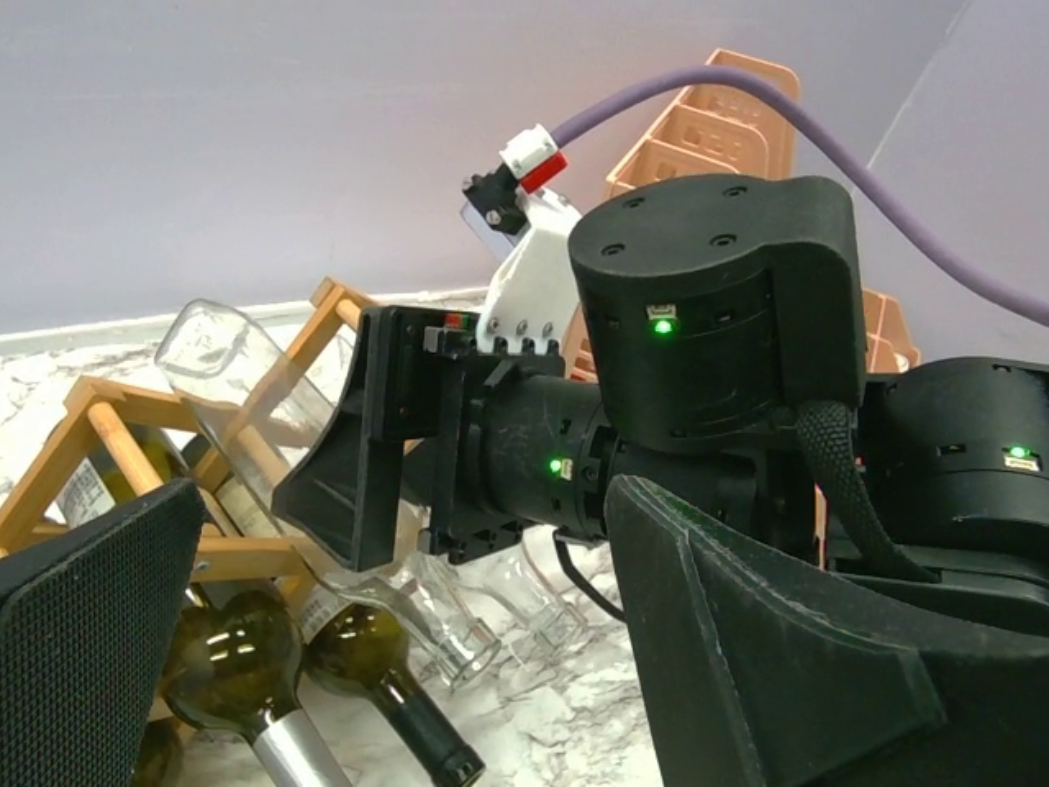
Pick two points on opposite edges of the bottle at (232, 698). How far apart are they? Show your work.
Actual size: about 5.9 cm
Opposite edges: (177, 717), (297, 677)
Size in the image = sqrt((297 - 177)^2 + (717 - 677)^2) = 126 px
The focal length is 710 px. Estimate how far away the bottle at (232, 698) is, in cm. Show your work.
Distance = focal length * actual size / size in the image = 710 * 5.9 / 126 = 33.2 cm
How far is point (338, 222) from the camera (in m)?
0.733
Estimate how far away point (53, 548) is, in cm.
10.1
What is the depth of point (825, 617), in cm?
7.5
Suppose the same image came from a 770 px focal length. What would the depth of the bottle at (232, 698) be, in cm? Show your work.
Distance = focal length * actual size / size in the image = 770 * 5.9 / 126 = 36.1 cm
